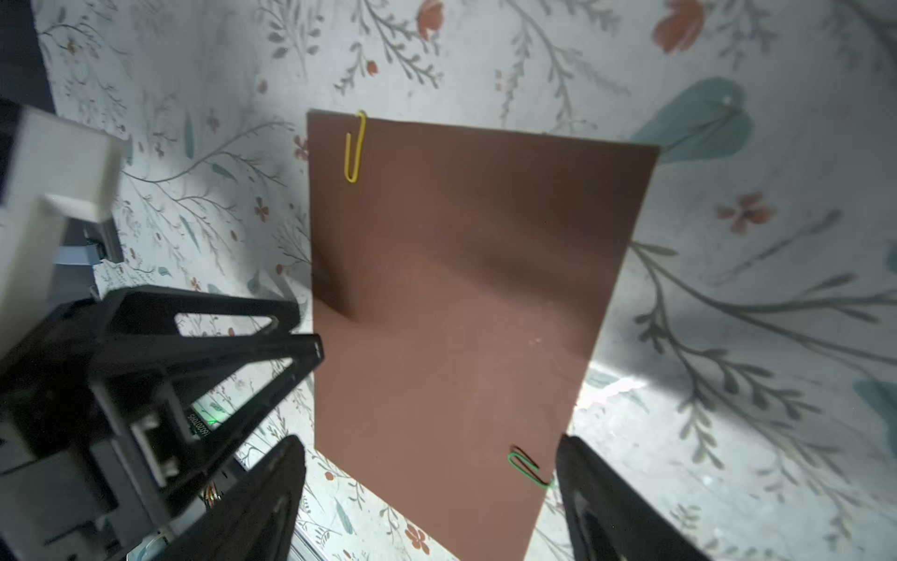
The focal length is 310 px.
Q: If someone pokes the left side of the green paperclip @ (518,452) from the camera's perspective, does it slide farther or closer with respect to the yellow paperclip @ (359,113)?
A: farther
Q: Wiping the photo from its left edge toward its right edge, which gets reached sooner, the green paperclip @ (518,452) or the yellow paperclip @ (359,113)?
A: the yellow paperclip
